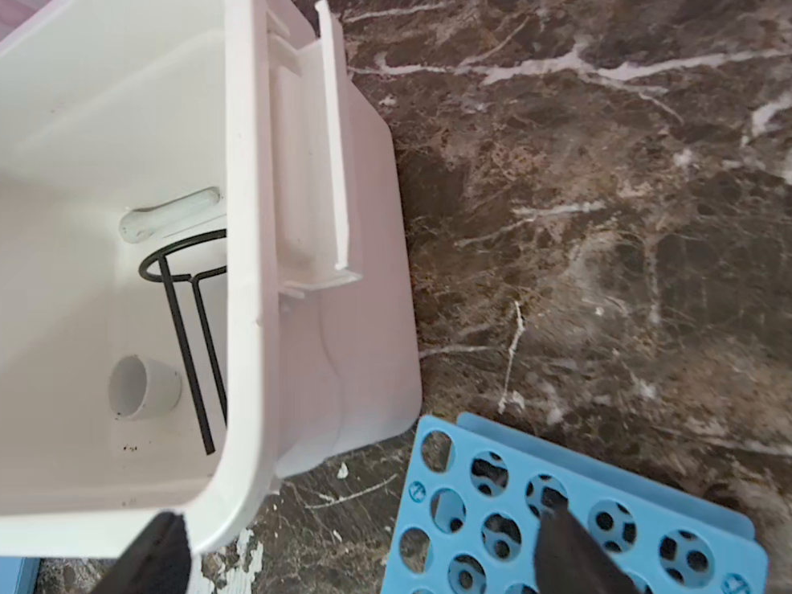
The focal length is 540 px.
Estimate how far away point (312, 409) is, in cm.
19.1
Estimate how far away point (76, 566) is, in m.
0.42
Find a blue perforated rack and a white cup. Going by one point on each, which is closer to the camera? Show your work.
Blue perforated rack: pixel (460, 591), depth ≈ 22.2 cm
White cup: pixel (144, 380), depth ≈ 37.3 cm
Comparison: 22.2 < 37.3
Closer: blue perforated rack
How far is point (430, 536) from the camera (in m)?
0.23
